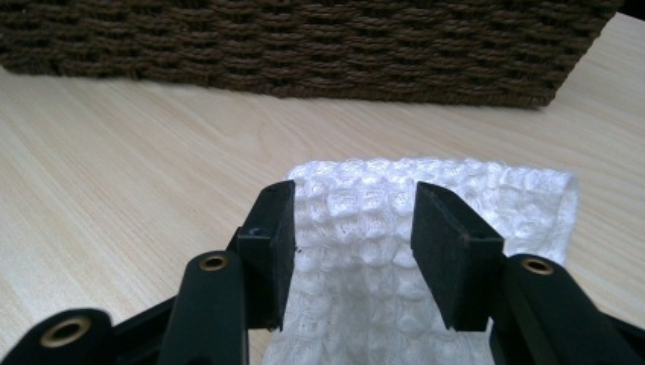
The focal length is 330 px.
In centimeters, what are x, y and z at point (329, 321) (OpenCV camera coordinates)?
(0.3, 5.3, 12.5)

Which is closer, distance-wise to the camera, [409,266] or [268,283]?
[268,283]

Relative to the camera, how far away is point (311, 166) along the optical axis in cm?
14.9

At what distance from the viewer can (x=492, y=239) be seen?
0.07 meters

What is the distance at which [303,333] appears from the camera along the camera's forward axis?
0.413 ft

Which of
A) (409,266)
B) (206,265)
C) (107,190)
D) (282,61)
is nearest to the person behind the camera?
(206,265)

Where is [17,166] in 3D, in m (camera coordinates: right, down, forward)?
(-0.169, -0.009, 0.183)

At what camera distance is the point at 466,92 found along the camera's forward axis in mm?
220

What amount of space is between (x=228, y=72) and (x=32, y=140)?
12.2 centimetres

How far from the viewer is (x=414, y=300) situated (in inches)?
4.47

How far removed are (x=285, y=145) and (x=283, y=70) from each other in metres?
0.05

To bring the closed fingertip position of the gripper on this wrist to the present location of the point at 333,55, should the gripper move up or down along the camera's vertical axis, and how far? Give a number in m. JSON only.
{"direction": "up", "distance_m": 0.084}

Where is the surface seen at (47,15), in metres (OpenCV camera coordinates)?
(-0.163, -0.099, 0.196)

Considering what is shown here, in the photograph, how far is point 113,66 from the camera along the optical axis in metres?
0.22

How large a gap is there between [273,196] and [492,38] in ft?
0.59

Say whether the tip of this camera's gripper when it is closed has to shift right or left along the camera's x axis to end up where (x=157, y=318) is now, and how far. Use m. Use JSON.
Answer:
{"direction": "left", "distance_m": 0.040}

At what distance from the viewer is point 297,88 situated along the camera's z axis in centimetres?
21.8

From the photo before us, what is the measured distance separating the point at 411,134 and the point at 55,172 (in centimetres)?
20.9

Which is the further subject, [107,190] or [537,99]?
[537,99]

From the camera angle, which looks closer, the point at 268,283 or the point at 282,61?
the point at 268,283

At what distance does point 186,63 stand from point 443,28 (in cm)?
15.8

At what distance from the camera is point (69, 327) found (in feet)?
0.17

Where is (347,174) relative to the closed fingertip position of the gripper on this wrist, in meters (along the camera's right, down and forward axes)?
(0.002, -0.010, 0.028)

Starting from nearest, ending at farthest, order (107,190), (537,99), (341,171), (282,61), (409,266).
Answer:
(409,266) → (341,171) → (107,190) → (282,61) → (537,99)

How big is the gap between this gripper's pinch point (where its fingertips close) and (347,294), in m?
0.04

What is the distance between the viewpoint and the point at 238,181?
18.5 cm

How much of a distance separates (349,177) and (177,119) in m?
0.13
